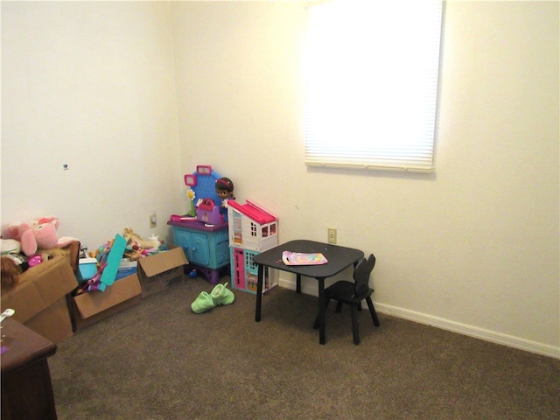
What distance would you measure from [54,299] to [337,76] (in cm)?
212

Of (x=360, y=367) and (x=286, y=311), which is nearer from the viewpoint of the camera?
(x=360, y=367)

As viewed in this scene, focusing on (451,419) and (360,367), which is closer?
(451,419)

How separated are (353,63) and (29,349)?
2.12 m

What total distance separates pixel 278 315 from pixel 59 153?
178cm

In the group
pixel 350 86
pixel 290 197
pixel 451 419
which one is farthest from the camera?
pixel 290 197

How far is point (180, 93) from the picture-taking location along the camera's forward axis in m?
3.17

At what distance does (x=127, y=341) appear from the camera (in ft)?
7.14

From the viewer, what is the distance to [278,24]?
8.34ft

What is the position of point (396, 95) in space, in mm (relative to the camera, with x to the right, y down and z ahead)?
(678, -663, 2156)

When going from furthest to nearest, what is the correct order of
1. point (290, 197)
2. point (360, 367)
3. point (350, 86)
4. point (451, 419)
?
point (290, 197)
point (350, 86)
point (360, 367)
point (451, 419)

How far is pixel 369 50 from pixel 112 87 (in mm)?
1822

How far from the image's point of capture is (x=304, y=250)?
246 centimetres

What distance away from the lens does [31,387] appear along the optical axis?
1071mm

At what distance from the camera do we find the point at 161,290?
111 inches

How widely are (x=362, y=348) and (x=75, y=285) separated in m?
1.71

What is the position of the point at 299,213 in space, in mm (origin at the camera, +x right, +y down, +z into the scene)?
(144, 29, 2721)

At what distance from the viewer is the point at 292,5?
2449 mm

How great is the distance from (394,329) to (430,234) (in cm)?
62

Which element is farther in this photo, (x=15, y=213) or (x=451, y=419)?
(x=15, y=213)

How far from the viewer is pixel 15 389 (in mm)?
1041

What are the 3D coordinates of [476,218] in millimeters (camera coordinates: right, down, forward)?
(1092, 46, 2064)

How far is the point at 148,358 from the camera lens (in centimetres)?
203
